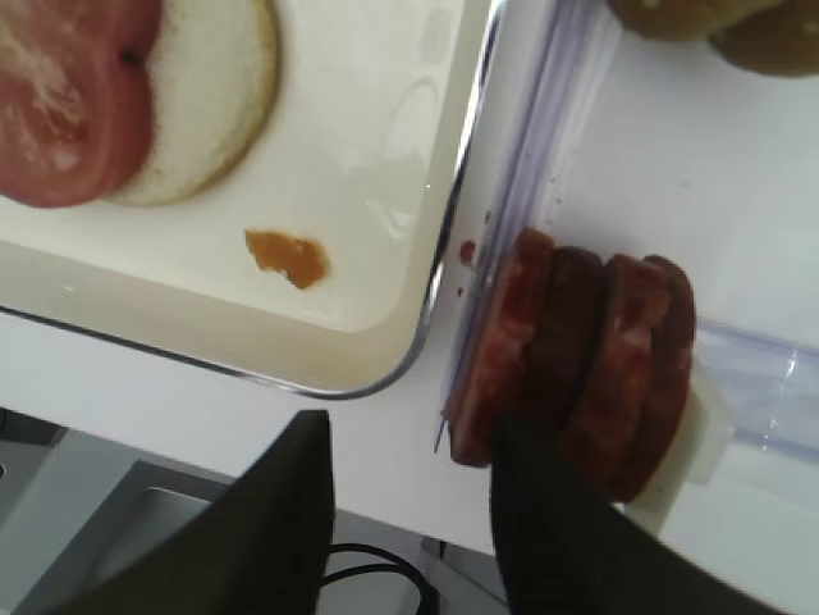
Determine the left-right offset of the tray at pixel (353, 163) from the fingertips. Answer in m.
left 0.016 m
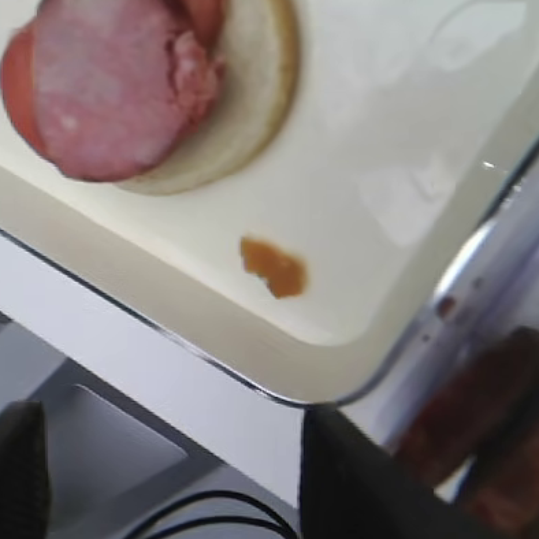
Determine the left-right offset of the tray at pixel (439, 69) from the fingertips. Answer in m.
right 0.071 m
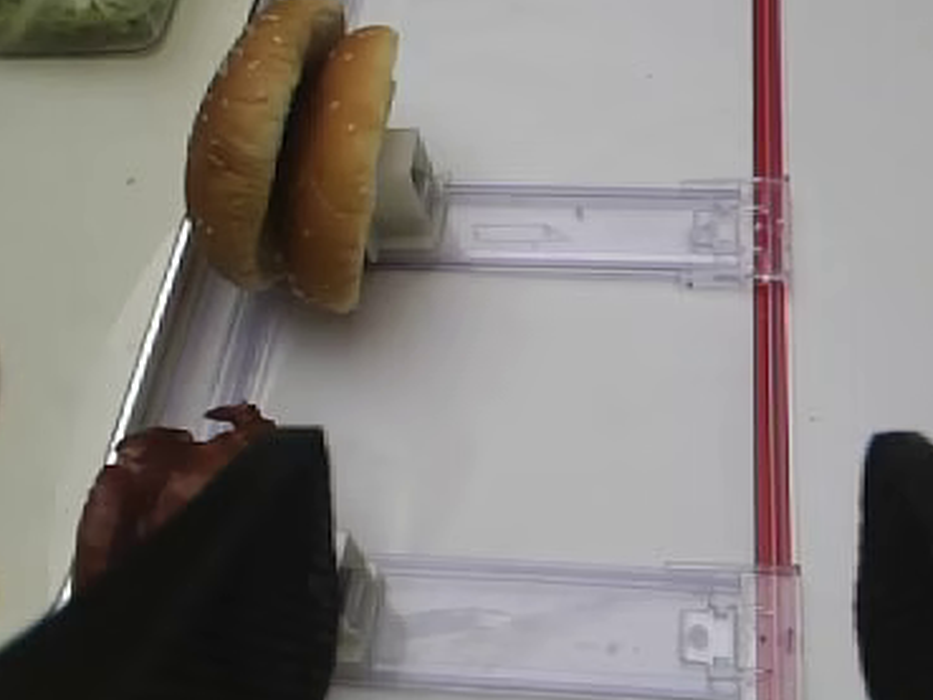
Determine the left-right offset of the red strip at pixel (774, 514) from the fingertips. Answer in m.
right 0.051 m
